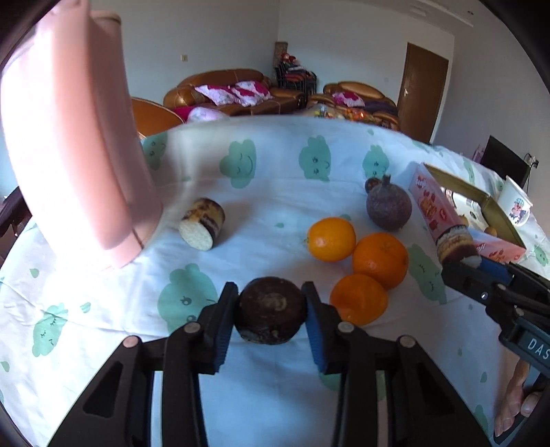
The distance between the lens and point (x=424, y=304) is 5.4 inches.
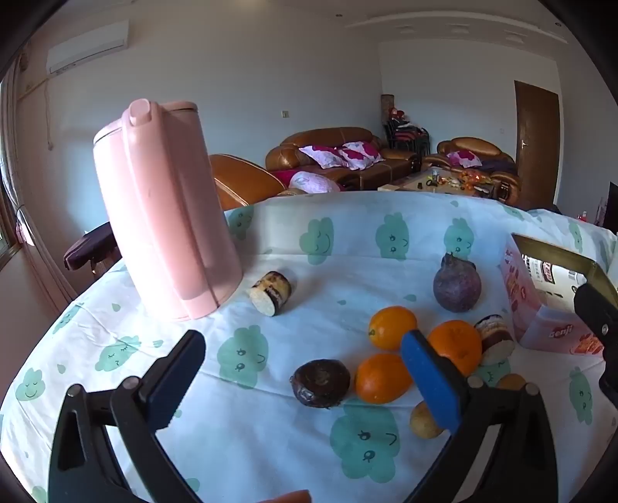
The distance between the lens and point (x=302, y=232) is 12.0 inches.
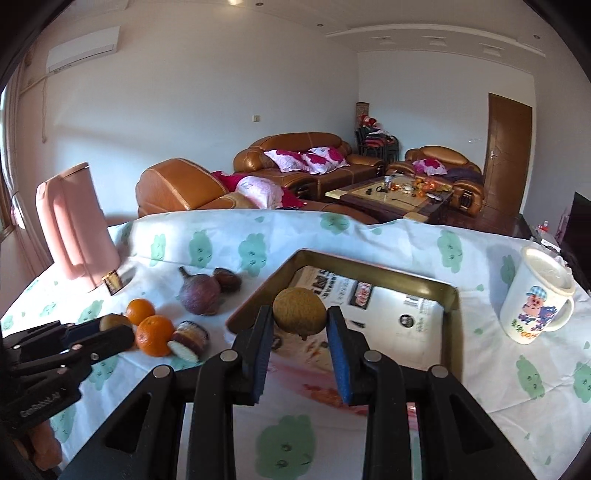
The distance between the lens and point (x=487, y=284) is 9.5 inches.
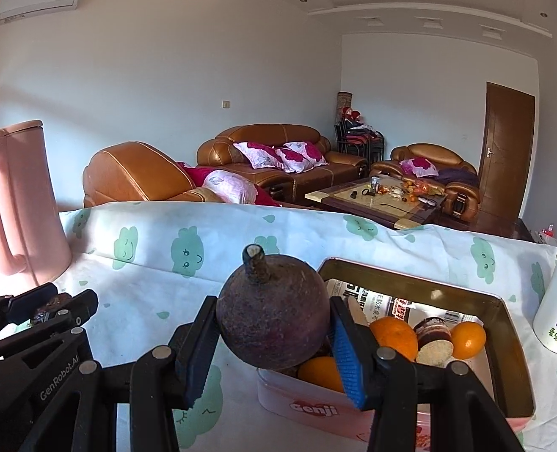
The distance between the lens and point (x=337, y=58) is 154.0 inches.
